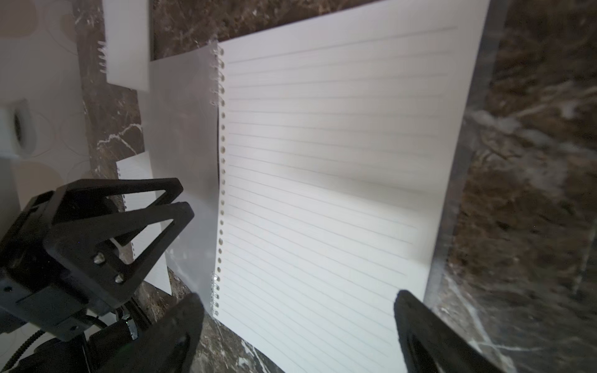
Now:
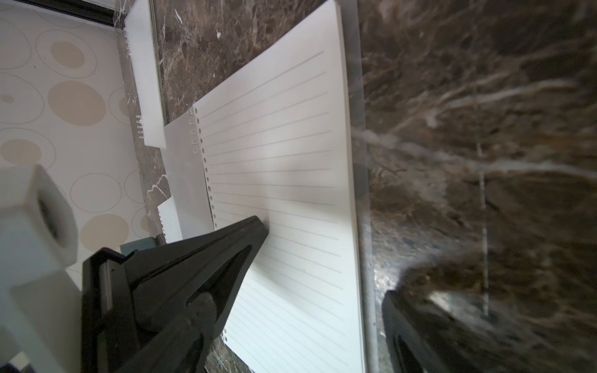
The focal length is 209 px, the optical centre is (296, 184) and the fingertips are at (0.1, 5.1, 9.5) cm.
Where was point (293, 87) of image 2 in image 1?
[398, 57]
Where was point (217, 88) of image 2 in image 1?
[267, 33]
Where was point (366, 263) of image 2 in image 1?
[442, 244]
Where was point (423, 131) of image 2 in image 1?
[553, 121]
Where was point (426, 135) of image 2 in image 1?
[557, 125]
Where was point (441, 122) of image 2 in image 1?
[579, 115]
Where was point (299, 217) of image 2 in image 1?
[363, 199]
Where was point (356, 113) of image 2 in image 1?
[473, 90]
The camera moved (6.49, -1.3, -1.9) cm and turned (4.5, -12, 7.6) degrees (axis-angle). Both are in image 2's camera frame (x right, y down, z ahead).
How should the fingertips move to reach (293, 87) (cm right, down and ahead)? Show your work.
Match in image 1: (398, 57)
Lens distortion: small
With the camera's turn undone = (398, 57) rotated by (-4.5, 12, -7.6) degrees = (433, 48)
Shift in x = 433 - 293 = 140 px
Pixels from centre = 433 - 296 = 137 px
Depth = (focal length * move right - pixels from centre * move ahead) / shift = (209 * 6.49 - 137 * (-1.9)) / 140 = (1356.41 - (-260.3)) / 140 = 1616.71 / 140 = 11.5 cm
Right of the camera ~ -0.2 cm
Down from the camera ~ -5.0 cm
Offset = (right, down, depth) - fingertips = (-0.2, -5.0, 11.5) - (0.1, 5.1, 9.5) = (-0.3, -10.1, 2.0) cm
Would the fingertips close on that exact spot? no
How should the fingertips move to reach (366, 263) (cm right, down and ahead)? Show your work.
Match in image 1: (442, 244)
Lens distortion: small
With the camera's turn undone = (442, 244) rotated by (-4.5, 12, -7.6) degrees = (535, 249)
Shift in x = 535 - 366 = 169 px
Pixels from centre = 535 - 296 = 239 px
Depth = (focal length * move right - pixels from centre * move ahead) / shift = (209 * 6.49 - 239 * (-1.9)) / 169 = (1356.41 - (-454.1)) / 169 = 1810.51 / 169 = 10.7 cm
Right of the camera ~ 3.5 cm
Down from the camera ~ 3.8 cm
Offset = (right, down, depth) - fingertips = (3.5, 3.8, 10.7) - (0.1, 5.1, 9.5) = (3.4, -1.3, 1.2) cm
Would the fingertips close on that exact spot? no
